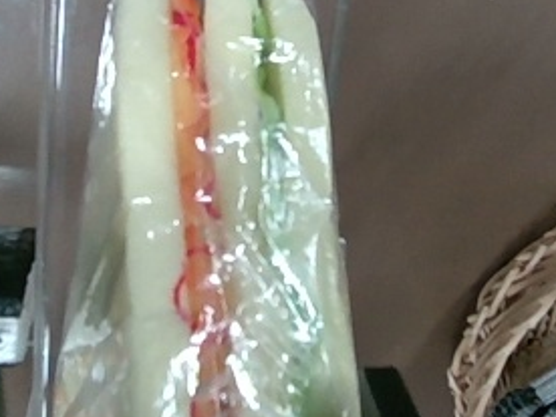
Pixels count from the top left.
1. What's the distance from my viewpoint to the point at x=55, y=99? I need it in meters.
0.348 meters
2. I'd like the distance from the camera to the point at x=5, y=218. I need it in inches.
14.5 inches
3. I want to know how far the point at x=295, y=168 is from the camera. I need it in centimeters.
17.4 centimeters
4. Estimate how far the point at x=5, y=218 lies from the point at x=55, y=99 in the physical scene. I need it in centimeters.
6.5 centimeters
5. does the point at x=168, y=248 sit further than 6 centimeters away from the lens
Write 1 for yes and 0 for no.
1
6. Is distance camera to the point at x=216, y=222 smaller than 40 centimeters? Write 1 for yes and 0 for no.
1
